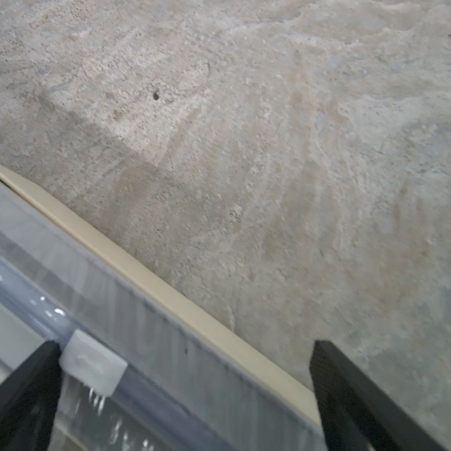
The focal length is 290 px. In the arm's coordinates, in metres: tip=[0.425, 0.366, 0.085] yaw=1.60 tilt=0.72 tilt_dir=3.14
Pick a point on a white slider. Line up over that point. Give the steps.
White slider: pixel (93, 363)
Going straight down, the gripper lands at: (194, 348)
Error right in the image ~ -0.034 m
Error up in the image ~ -0.004 m
Image right, in the arm's axes = (cos(yaw), sin(yaw)) = (cos(1.60), sin(1.60)) = (-0.029, 1.000)
Image up, in the arm's axes = (-sin(yaw), cos(yaw)) = (-1.000, -0.029)
Move = error right * image right + error up * image up = -0.034 * (-0.029, 1.000) + (-0.004) * (-1.000, -0.029) = (0.005, -0.034) m
New position = tip + move = (0.425, 0.366) + (0.005, -0.034) = (0.430, 0.332) m
Distance to move = sqrt(0.005**2 + (-0.034)**2) = 0.034 m
Already lined up (within 0.02 m)? 0.034 >= 0.02, so no
